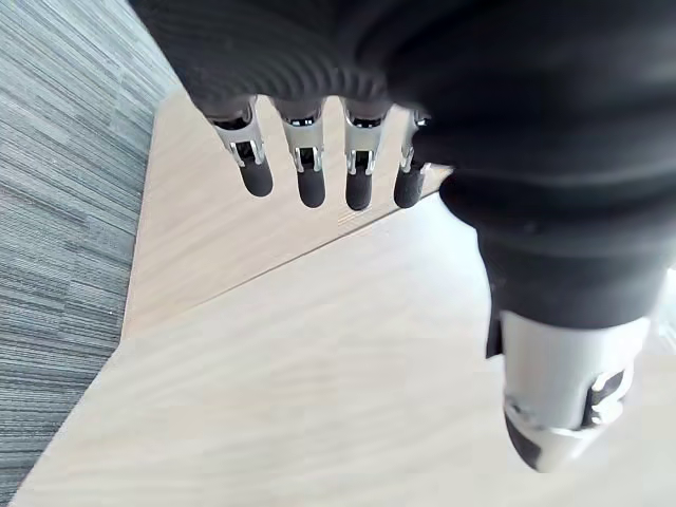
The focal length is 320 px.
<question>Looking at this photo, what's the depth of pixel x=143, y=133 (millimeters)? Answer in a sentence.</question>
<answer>Pixel x=143, y=133 has a depth from the camera of 1034 mm.</answer>
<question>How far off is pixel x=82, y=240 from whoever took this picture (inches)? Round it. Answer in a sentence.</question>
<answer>Relative to the camera, pixel x=82, y=240 sits at a depth of 29 in.</answer>
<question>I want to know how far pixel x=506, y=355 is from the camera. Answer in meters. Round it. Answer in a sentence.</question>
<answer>From the viewpoint of this photo, pixel x=506, y=355 is 0.08 m away.</answer>
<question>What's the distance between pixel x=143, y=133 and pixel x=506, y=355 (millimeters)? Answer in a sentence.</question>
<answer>The direct distance between pixel x=143, y=133 and pixel x=506, y=355 works out to 1260 mm.</answer>
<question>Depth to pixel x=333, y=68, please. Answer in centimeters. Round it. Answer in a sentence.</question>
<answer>The depth of pixel x=333, y=68 is 9 cm.</answer>
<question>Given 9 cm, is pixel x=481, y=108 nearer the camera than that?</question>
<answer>yes</answer>
